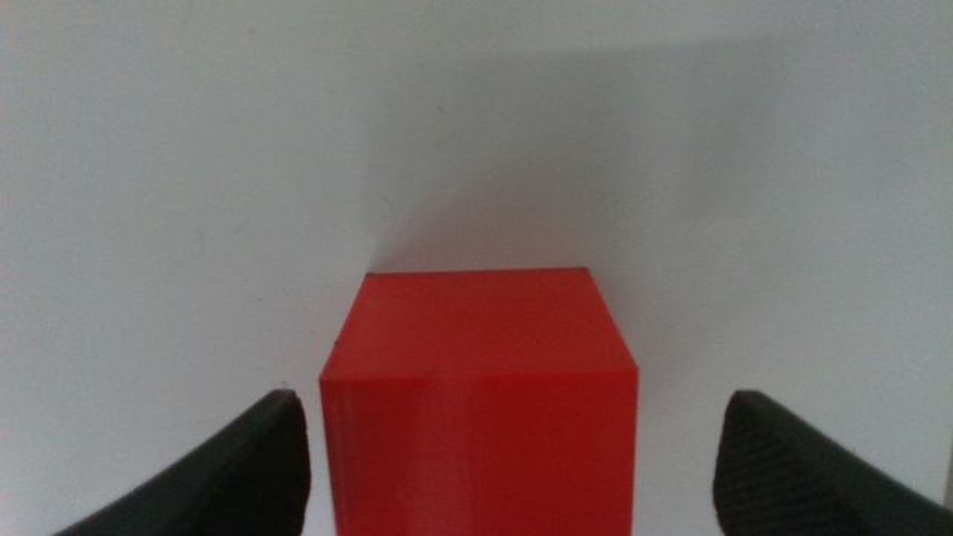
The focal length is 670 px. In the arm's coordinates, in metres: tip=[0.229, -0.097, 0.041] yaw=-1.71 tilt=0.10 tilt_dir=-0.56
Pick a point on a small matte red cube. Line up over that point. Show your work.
Small matte red cube: pixel (481, 374)
Going straight down, the gripper lands at: (508, 453)
Error right in the image ≈ -0.006 m
Error up in the image ≈ 0.019 m
Image right, in the arm's axes = (cos(yaw), sin(yaw)) = (cos(-1.71), sin(-1.71)) = (-0.139, -0.990)
Image up, in the arm's axes = (-sin(yaw), cos(yaw)) = (0.990, -0.139)
Move = error right × image right + error up × image up = -0.006 × (-0.139, -0.990) + 0.019 × (0.990, -0.139) = (0.020, 0.003) m
Target = tip + move = (0.229, -0.097) + (0.020, 0.003) = (0.249, -0.094) m
Distance to move = √(0.020² + 0.003²) = 0.02022 m
Lined up already (within 0.02 m)? 0.02022 ≥ 0.02, so no
